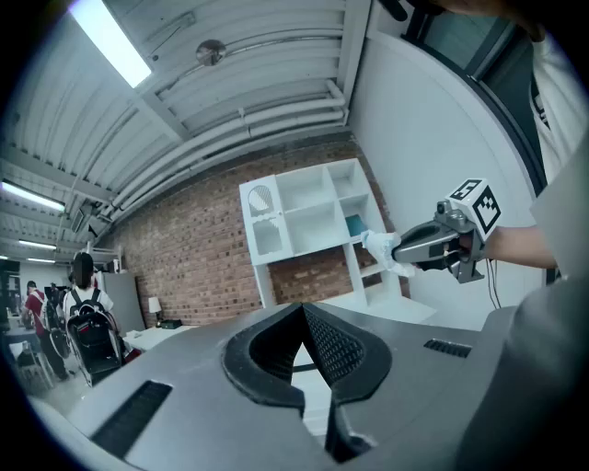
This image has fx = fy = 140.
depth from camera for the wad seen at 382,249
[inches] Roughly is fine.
about 8in
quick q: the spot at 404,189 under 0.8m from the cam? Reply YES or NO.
NO
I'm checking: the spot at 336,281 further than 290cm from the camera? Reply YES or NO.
NO
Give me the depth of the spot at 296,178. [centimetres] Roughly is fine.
about 114cm
